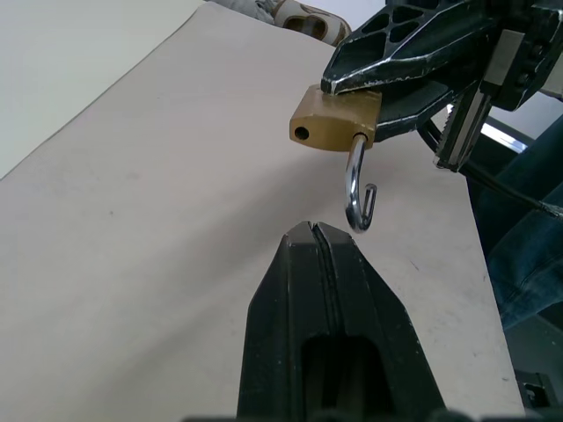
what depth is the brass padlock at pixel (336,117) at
9.9 cm

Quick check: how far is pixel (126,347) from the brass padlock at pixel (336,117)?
14.6 cm

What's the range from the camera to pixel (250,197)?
26.0 cm

